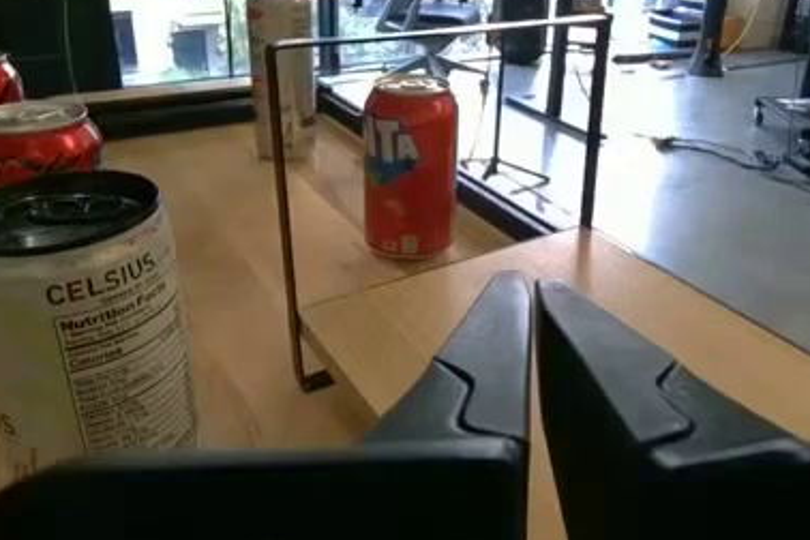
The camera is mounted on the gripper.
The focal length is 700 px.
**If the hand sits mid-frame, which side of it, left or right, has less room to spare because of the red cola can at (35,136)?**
left

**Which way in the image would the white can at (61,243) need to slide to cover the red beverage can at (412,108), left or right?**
right

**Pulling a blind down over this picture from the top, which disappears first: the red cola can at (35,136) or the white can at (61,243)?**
the red cola can

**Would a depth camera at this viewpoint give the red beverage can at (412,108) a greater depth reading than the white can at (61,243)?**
yes

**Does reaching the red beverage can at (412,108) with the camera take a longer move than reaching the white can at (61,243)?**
yes

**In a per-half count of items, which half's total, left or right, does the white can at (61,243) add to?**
left

